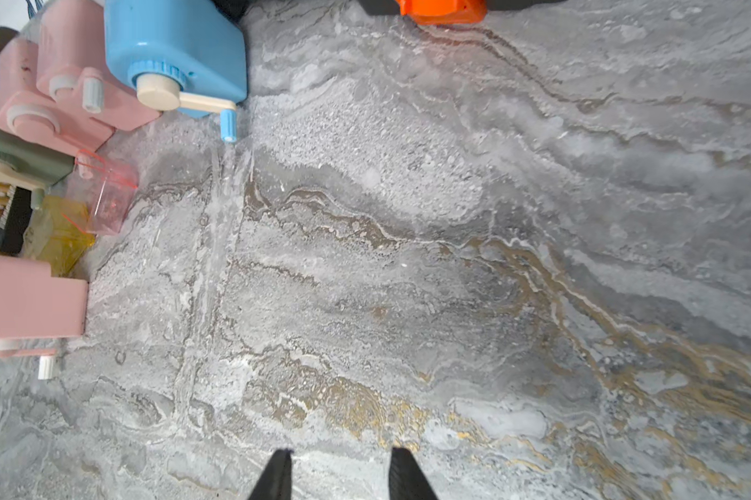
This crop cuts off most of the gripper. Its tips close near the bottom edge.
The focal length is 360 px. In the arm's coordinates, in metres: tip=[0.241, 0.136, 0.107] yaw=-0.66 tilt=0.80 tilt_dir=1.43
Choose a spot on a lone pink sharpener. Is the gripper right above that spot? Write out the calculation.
Lone pink sharpener: at (19, 301)
Going straight down, the gripper lands at: (435, 413)
Gap right in the image ~ -0.319 m
Gap up in the image ~ 0.062 m
Image right, in the arm's axes = (cos(yaw), sin(yaw)) = (cos(-0.66), sin(-0.66)) = (0.790, -0.613)
Image up, in the arm's axes = (-sin(yaw), cos(yaw)) = (0.613, 0.790)
Move = gap right * image right + gap up * image up = -0.319 * (0.790, -0.613) + 0.062 * (0.613, 0.790) = (-0.214, 0.245) m
Target = tip + move = (0.241, 0.136) + (-0.214, 0.245) = (0.027, 0.381) m
Distance to move = sqrt((-0.214)**2 + 0.245**2) = 0.325 m
Lined up (within 0.02 m)? 0.325 >= 0.02, so no
